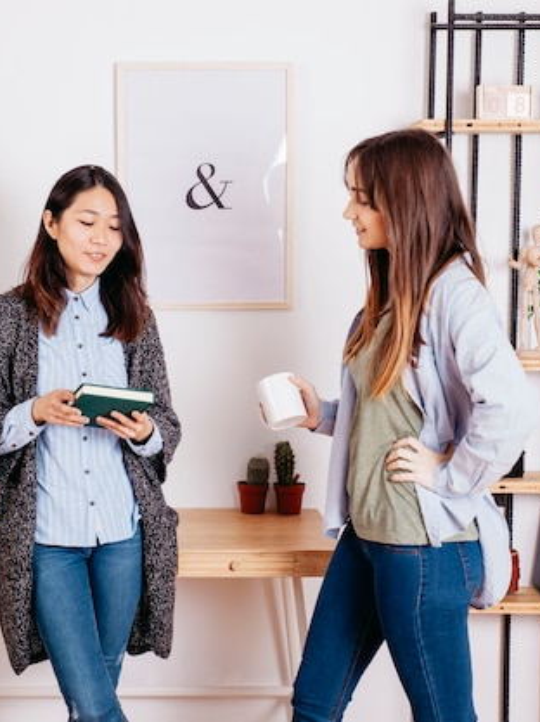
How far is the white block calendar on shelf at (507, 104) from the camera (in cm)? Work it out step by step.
Endpoints: (475, 102), (532, 102)
True size ≈ 14.0 cm
Size in the image = 532 - 475 = 57 px
Focal length ≈ 1080 px
Depth = focal length · true size / size in the image = 1080 · 14.0 / 57 = 265.3 cm
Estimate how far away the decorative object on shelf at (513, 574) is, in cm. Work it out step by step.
Endpoints: (516, 549), (512, 593)
True size ≈ 11.3 cm
Size in the image = √((516 - 512)² + (593 - 549)²) = 44 px
Depth = focal length · true size / size in the image = 1080 · 11.3 / 44 = 277.4 cm
